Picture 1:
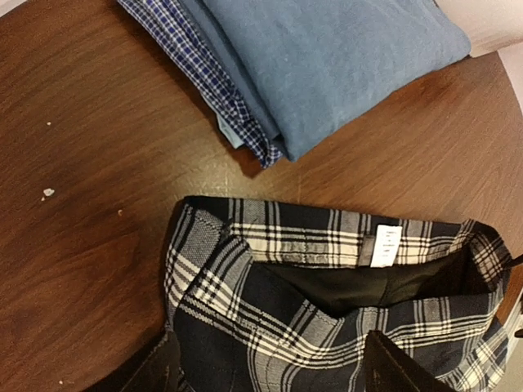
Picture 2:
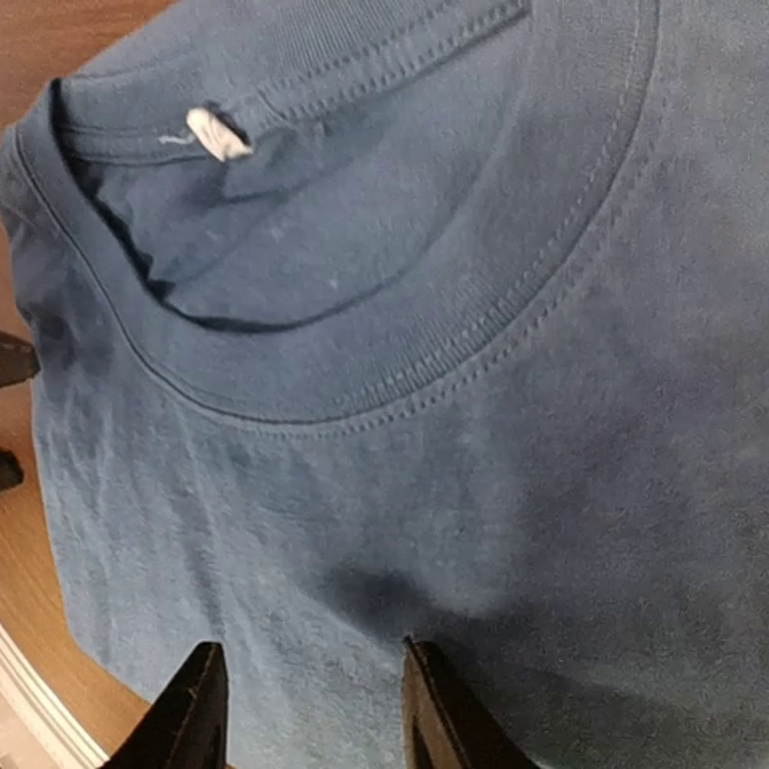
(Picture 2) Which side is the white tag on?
left
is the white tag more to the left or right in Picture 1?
right
